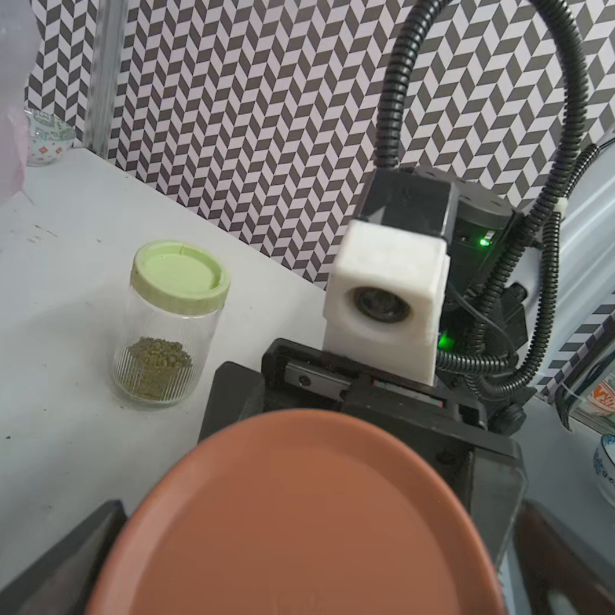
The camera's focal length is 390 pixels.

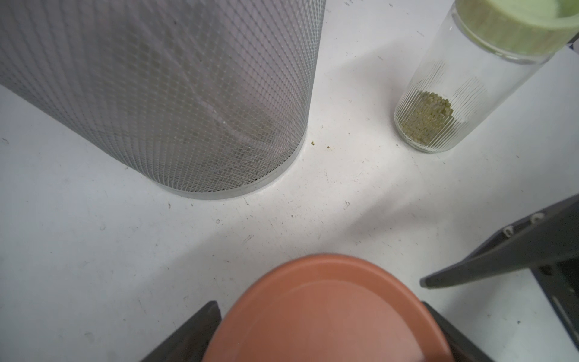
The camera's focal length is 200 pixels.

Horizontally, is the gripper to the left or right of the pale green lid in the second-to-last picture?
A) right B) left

A

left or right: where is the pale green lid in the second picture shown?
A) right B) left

A

